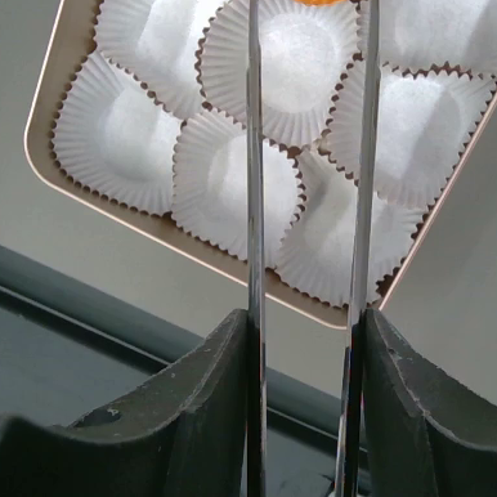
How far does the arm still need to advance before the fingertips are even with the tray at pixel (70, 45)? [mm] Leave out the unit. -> 141
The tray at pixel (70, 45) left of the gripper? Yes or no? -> yes
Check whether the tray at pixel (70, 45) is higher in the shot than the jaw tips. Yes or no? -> yes
